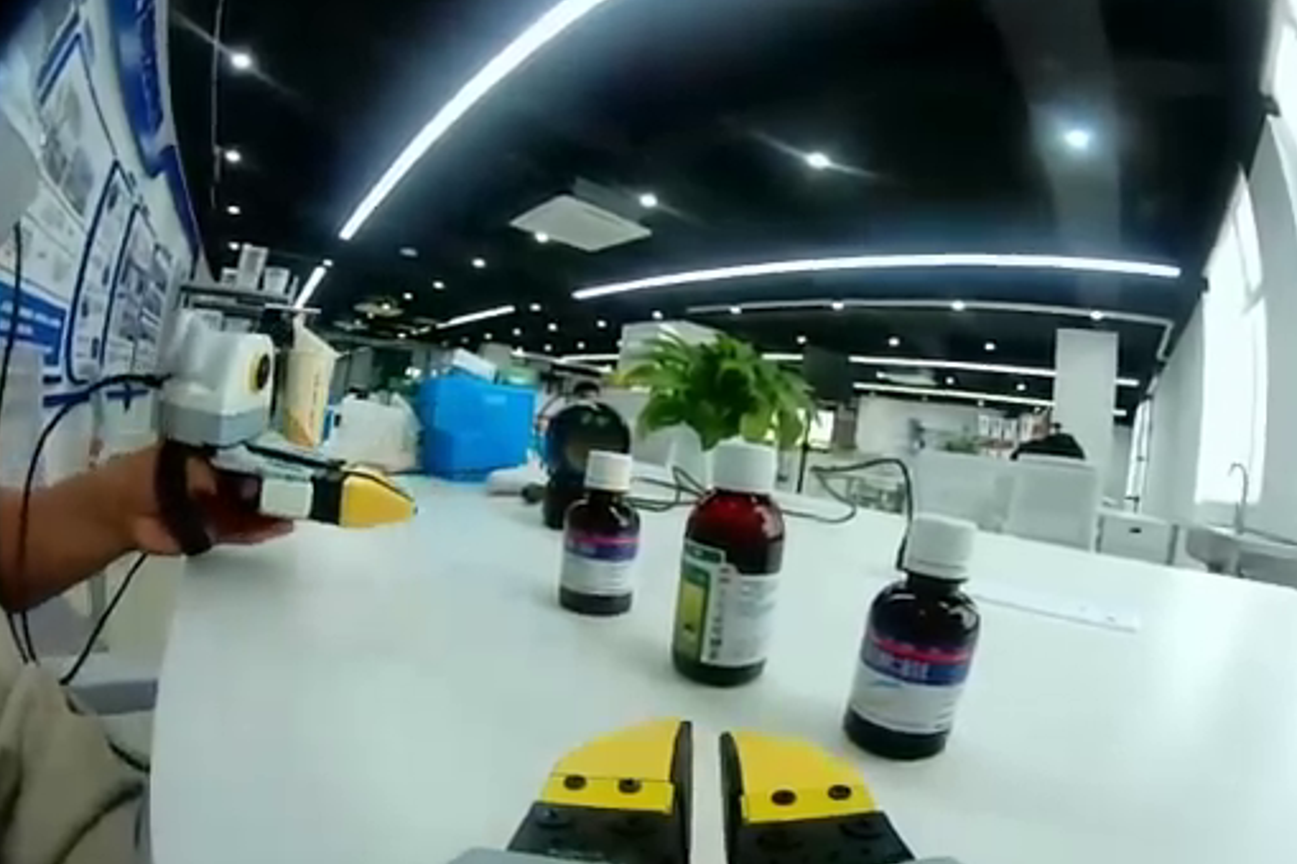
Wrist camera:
(1) Tell me the distance between the green plant at pixel 714,388 and the small bottle at pixel 602,536. Report lengths in centimeters. Format: JSON
Solution: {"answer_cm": 68.6}
(2) I'm about to grab the red-brown bottle at pixel 730,561. How wide is it, in centimeters? Format: JSON
Solution: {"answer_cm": 4.6}
(3) Of the two, the small bottle at pixel 602,536 and the red-brown bottle at pixel 730,561, which is closest to the camera? Format: JSON
Solution: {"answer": "red-brown bottle"}
(4) Say the depth of the blue label. Report lengths in centimeters. Format: JSON
Solution: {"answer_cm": 18.6}
